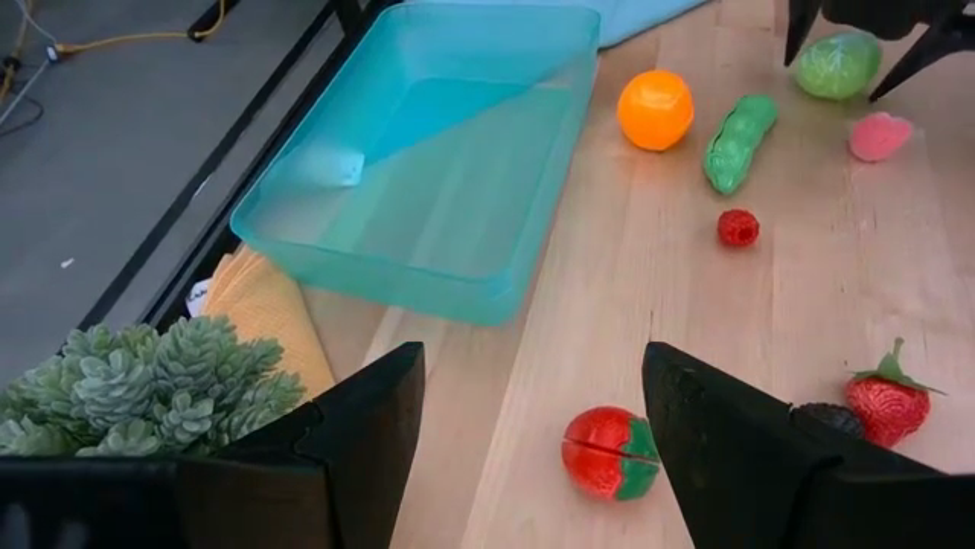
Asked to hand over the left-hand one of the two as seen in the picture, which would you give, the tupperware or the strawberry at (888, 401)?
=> the tupperware
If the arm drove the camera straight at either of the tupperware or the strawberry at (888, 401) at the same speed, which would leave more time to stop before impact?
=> the tupperware
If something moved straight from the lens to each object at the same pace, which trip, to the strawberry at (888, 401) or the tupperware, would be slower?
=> the tupperware
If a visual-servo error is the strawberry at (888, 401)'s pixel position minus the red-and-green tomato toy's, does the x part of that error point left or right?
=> right
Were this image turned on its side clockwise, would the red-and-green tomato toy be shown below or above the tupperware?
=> below
